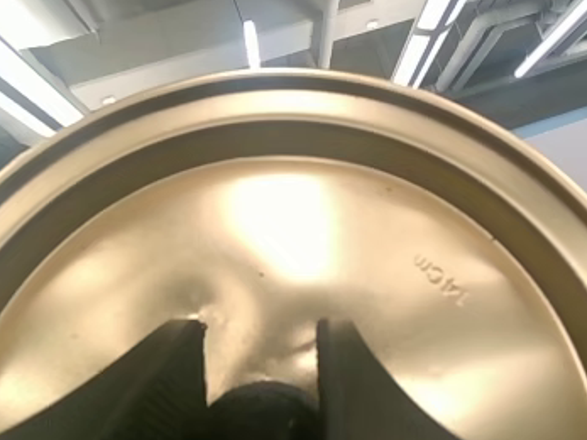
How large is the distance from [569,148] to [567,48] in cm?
526.4

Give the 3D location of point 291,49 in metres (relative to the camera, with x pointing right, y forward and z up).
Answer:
(-0.010, 4.688, 1.227)

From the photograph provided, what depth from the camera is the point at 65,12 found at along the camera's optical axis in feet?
8.222

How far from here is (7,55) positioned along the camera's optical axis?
94.48 inches

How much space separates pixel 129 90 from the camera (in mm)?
4471

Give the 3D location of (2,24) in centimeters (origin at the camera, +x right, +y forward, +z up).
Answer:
(-107.3, 244.3, 72.5)

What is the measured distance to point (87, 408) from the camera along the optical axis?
92 mm

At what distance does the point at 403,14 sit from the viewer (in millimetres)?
4595

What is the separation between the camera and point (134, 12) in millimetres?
2678

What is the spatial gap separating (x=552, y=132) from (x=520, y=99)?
545.0 cm

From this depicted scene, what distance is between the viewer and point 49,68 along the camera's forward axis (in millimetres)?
3882

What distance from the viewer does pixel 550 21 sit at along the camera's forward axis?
196.81 inches

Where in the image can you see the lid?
(455, 285)
